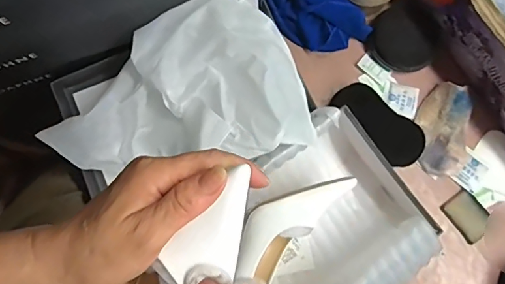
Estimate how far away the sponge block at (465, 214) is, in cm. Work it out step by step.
Edge pixels: (452, 196), (483, 235)
Physical size ~ 6.7 cm
Apparent size = sqrt((483 - 452)**2 + (235 - 196)**2) = 50 px
Focal length ~ 440 px
Depth = focal length * physical size / apparent size = 440 * 6.7 / 50 = 59.0 cm
